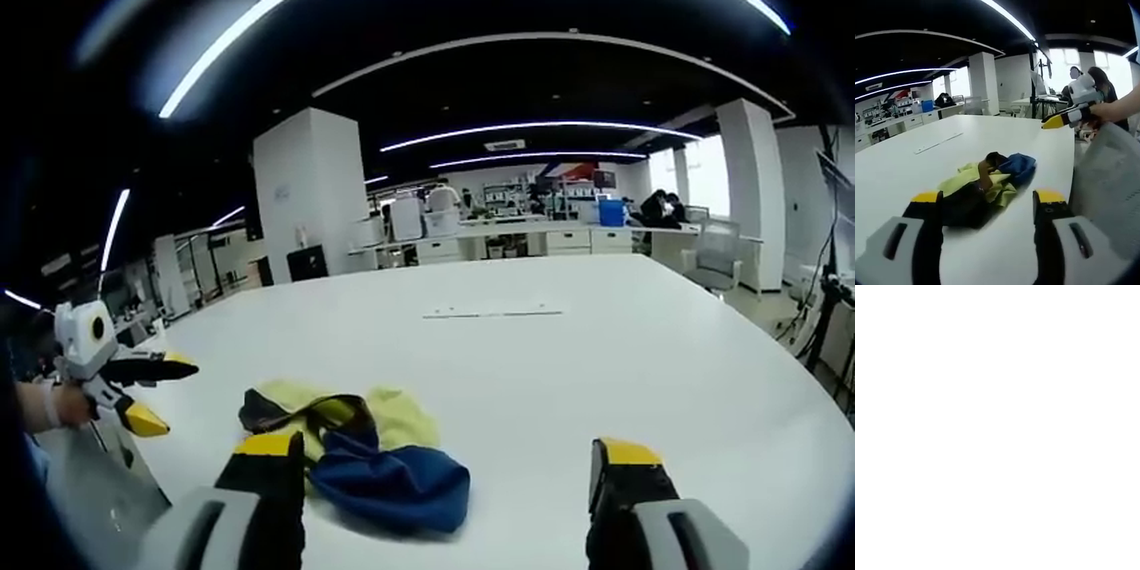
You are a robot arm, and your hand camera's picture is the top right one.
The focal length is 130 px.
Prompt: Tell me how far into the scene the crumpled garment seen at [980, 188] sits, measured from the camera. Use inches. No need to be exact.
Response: About 9 in.

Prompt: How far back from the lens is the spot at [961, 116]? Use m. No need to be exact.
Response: About 1.21 m.

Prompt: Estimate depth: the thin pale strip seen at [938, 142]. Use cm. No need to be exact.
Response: About 57 cm.

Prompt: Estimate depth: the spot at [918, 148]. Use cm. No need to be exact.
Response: About 51 cm.

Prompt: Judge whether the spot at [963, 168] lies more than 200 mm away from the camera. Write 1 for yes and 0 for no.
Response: 1

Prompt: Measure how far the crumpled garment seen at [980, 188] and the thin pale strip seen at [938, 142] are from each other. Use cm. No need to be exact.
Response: About 44 cm.

